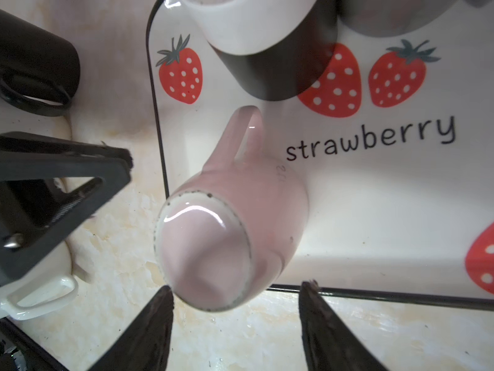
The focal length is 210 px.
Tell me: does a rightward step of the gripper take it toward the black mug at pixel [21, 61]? No
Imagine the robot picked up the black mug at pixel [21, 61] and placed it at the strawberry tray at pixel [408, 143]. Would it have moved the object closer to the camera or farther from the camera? Closer
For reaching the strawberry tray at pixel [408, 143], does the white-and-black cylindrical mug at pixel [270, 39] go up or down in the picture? Down
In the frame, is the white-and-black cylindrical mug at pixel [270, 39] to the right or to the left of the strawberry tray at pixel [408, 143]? Left
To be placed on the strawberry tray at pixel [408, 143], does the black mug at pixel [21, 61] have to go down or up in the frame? Down
